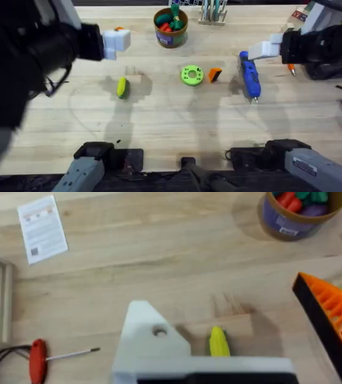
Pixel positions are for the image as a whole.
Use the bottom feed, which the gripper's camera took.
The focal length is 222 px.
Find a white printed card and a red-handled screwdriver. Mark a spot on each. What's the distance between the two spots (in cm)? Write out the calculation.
White printed card: pixel (42, 227), depth ≈ 55.2 cm
Red-handled screwdriver: pixel (38, 361), depth ≈ 42.0 cm
Difference across the image ≈ 29.6 cm
Depth difference = 55.2 − 42.0 = 13.2 cm
Total distance = √(difference across the image² + depth difference²) = √(29.6² + 13.2²) = 32.4 cm
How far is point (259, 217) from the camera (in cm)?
50.9
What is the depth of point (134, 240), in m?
0.511
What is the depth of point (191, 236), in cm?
50.3
